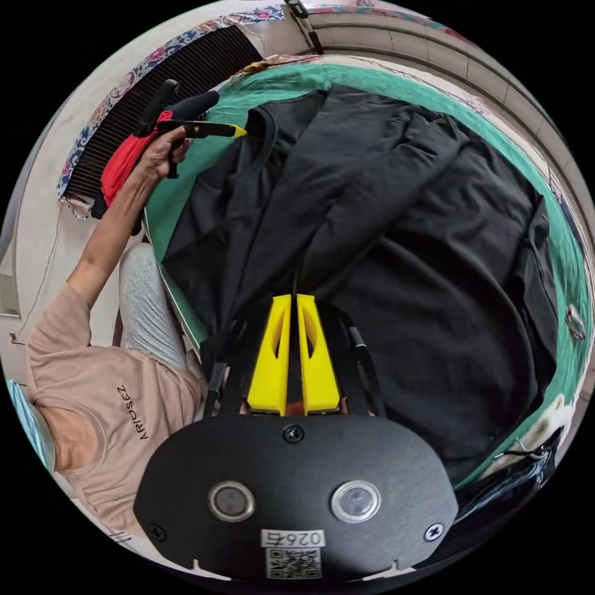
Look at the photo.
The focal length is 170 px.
**Question:** The point at column 236, row 261 — depth? Measure in centimetres.
**Answer:** 23.0 centimetres

**Question:** 16 centimetres — is the point at column 266, row 188 closer than that to the camera?
**Answer:** no

**Question:** Is the point at column 428, row 221 set back farther from the camera than the point at column 150, row 253?
**Answer:** no

**Question:** Estimate how far the point at column 428, row 221 lies from the point at column 266, row 188 in the physical scene. Measure in centimetres.
**Answer:** 22.5 centimetres

**Question:** What distance is the point at column 446, row 321 from the camera at? Measure in centimetres.
**Answer:** 14.7 centimetres

**Question:** Given the point at column 149, row 311 and the point at column 410, row 336, return the one farther from the camera.
**Answer:** the point at column 149, row 311

